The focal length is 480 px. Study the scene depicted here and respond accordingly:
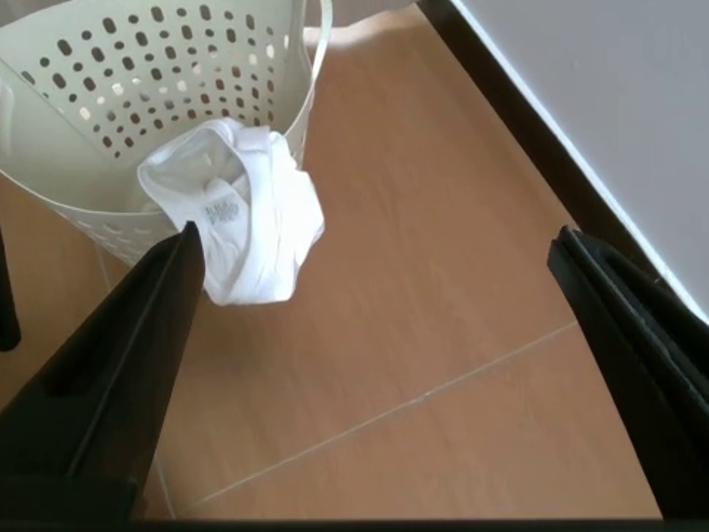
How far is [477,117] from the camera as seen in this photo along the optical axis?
3.185ft

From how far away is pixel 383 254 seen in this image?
2.736 ft

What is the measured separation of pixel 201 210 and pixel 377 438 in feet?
1.409

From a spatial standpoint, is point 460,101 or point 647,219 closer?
point 647,219

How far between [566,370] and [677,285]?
8.65 inches

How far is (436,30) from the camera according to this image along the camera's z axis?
3.499ft

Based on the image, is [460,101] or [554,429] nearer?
[554,429]

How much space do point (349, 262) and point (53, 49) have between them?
52.9cm

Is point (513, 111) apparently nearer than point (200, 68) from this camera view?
No

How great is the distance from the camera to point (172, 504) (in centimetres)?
66.3

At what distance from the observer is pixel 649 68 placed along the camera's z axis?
0.664m

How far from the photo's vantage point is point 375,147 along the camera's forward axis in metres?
0.932

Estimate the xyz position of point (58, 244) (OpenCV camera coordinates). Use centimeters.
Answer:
(-52.1, -3.8, 82.5)

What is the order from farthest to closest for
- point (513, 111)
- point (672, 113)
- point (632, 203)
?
point (513, 111), point (632, 203), point (672, 113)

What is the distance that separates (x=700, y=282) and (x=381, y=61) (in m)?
0.726

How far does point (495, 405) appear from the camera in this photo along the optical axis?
734mm

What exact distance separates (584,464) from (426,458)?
23.4cm

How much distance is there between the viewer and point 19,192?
863 mm

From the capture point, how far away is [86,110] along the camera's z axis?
0.717 meters

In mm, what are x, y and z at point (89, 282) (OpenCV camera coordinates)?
(-449, 29, 797)

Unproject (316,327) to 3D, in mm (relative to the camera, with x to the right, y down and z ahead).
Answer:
(-60, 100, 776)

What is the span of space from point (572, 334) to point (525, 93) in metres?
0.451

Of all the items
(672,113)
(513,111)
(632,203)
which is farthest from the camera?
(513,111)
